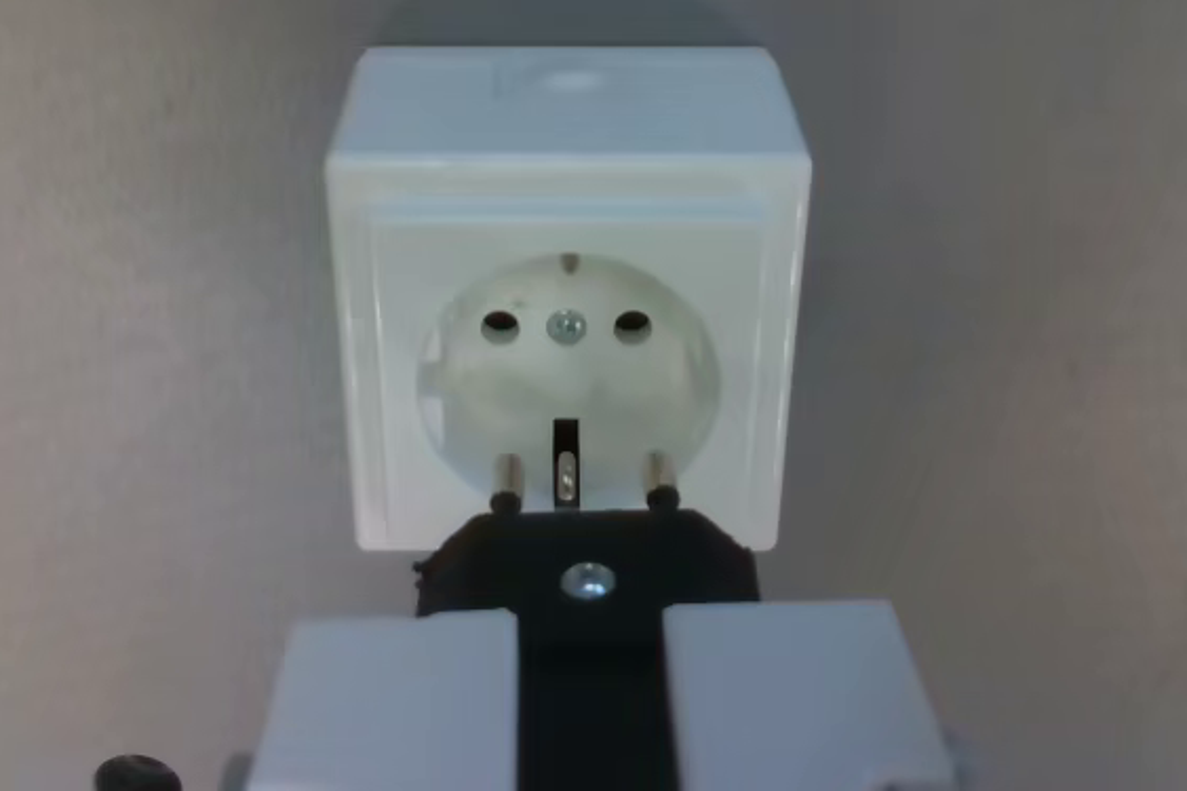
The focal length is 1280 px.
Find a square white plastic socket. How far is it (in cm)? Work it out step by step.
Pixel: (566, 226)
Edges: (338, 298), (798, 298)
Span in pixels = 798 - 338 = 460 px
Actual span ≈ 5.9 cm
Distance from the camera = focal length * actual span / span in pixels = 1280 * 5.9 / 460 = 16.4 cm
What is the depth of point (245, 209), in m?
0.212
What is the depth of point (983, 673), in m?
0.258
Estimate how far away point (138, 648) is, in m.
0.253
